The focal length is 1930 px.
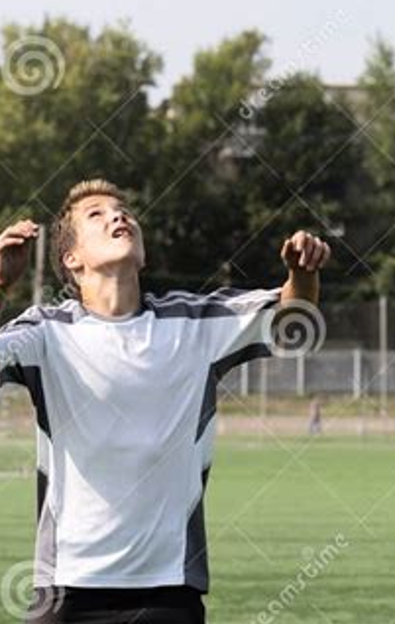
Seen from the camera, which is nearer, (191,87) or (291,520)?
(291,520)

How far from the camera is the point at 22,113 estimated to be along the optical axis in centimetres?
6921

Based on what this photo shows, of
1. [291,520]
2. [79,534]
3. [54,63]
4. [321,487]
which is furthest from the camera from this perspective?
[54,63]

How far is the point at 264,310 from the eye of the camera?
16.6ft

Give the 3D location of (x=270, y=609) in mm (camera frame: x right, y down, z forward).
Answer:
(495, 2007, 12971)

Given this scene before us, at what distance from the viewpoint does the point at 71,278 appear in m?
5.15

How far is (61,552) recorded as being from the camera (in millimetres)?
4855

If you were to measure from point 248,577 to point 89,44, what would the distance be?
5609 cm

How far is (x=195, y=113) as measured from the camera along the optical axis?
2771 inches

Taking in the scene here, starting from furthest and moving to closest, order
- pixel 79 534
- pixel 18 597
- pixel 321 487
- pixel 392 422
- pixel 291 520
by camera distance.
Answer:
pixel 392 422 > pixel 321 487 > pixel 291 520 > pixel 18 597 > pixel 79 534

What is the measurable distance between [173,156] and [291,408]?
14837 millimetres

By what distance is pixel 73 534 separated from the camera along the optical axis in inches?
191

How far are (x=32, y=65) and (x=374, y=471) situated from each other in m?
40.8

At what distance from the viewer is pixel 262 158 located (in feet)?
232

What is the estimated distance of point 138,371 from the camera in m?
4.85

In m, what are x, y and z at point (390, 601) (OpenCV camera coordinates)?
(1.35, 2.02, 13.40)

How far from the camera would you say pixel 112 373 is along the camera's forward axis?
4850mm

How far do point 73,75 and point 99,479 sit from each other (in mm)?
63709

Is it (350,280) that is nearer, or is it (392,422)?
(392,422)

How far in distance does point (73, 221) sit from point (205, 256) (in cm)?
6524

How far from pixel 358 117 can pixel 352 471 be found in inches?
1720

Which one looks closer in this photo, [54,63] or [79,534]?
[79,534]

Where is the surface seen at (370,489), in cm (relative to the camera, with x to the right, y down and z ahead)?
(253, 258, 2807)
